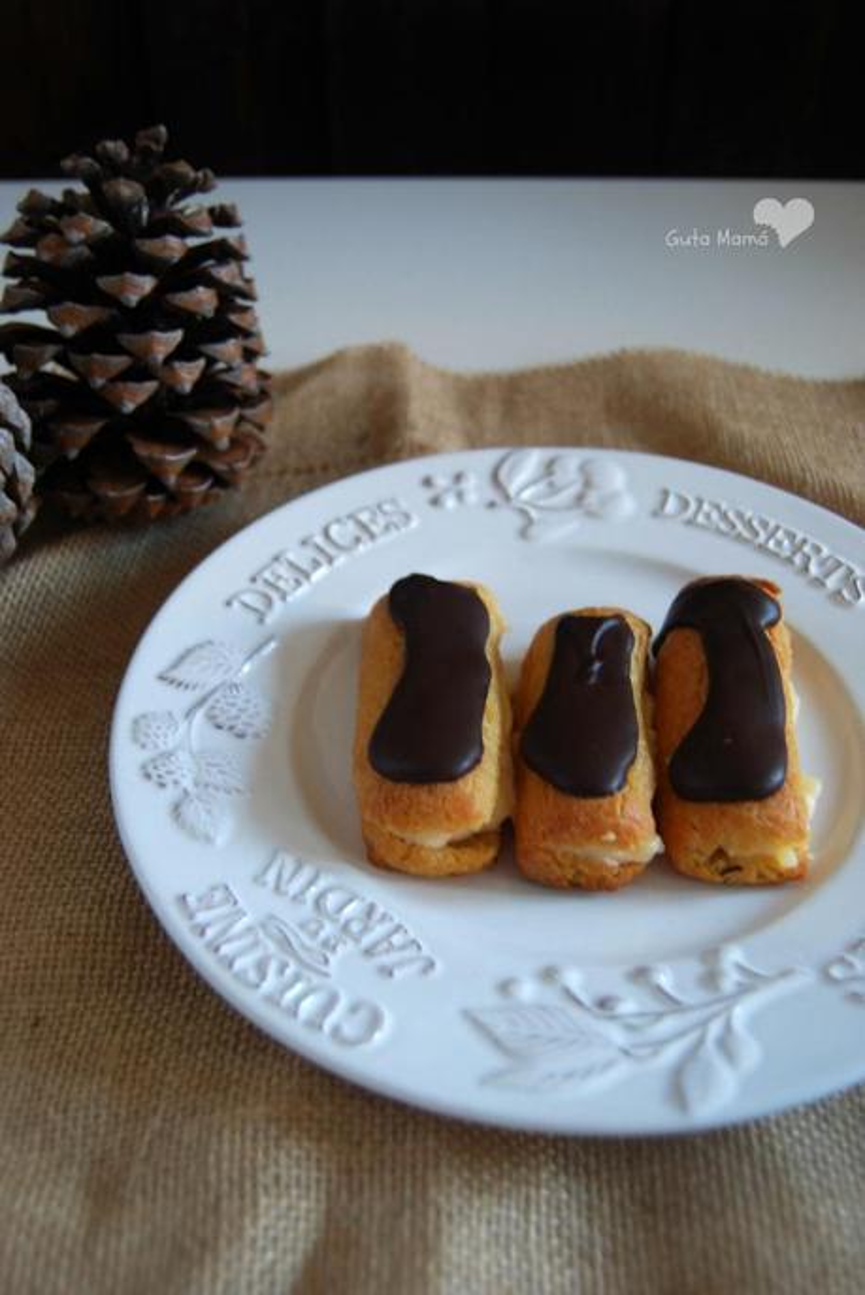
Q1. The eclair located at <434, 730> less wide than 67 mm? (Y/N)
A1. Y

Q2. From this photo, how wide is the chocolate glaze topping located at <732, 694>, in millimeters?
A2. 38 mm

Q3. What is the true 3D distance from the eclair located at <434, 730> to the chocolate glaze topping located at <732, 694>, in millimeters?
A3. 87 mm

